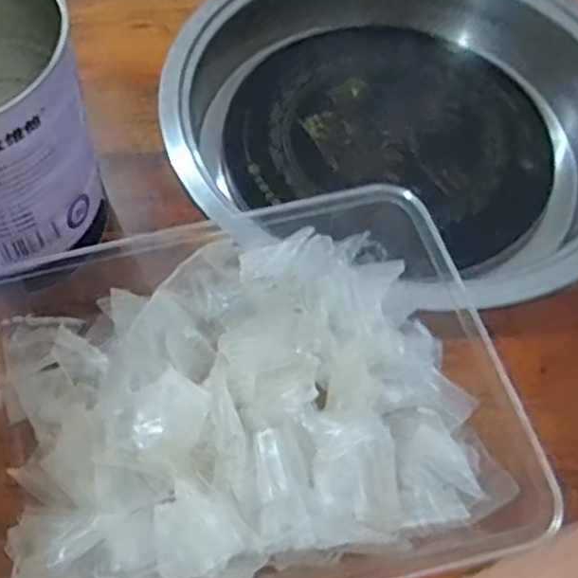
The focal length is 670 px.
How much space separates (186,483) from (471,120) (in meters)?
0.427

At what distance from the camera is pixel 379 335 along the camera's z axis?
0.426 meters

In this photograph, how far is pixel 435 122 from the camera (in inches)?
25.03

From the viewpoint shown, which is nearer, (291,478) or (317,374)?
(291,478)

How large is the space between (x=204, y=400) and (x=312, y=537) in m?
0.095

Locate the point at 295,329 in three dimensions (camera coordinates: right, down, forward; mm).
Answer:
(2, 25, 419)

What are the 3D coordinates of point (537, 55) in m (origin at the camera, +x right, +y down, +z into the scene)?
(0.223, -0.215, 0.678)

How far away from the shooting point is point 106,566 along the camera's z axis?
0.353m

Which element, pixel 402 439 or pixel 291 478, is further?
pixel 402 439

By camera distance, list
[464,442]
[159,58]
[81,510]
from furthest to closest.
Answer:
[159,58]
[464,442]
[81,510]

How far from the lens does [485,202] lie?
0.598 meters

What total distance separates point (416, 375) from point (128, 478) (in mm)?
182

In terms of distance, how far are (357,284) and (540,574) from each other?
18.8 centimetres

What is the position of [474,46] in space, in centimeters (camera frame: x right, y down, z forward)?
(17.4, -23.4, 70.1)

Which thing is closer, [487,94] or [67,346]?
[67,346]

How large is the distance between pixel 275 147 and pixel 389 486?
32.8 centimetres

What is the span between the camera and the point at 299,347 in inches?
16.47

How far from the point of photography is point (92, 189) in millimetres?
441

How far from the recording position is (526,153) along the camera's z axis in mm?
629

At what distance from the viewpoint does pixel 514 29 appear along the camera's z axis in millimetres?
682

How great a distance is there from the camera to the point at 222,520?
36.0 centimetres

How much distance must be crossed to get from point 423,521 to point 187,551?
13.4cm

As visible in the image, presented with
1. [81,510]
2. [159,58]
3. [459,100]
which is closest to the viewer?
[81,510]
